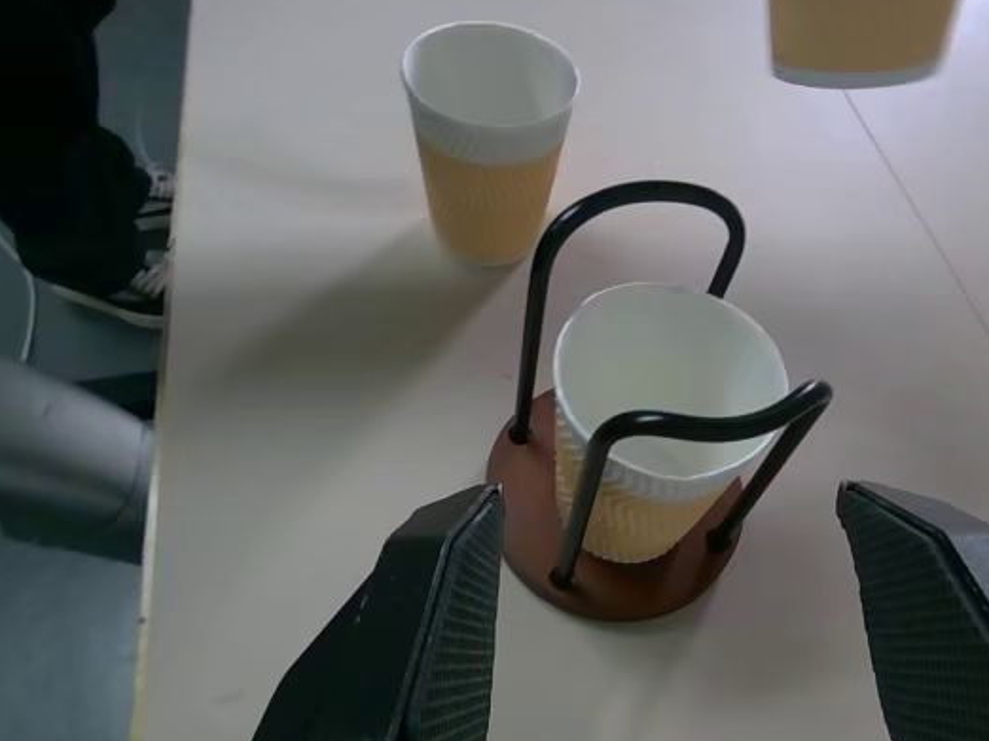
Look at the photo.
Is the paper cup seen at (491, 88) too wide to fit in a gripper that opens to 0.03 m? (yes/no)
Yes.
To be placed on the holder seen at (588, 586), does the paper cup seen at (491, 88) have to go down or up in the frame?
down
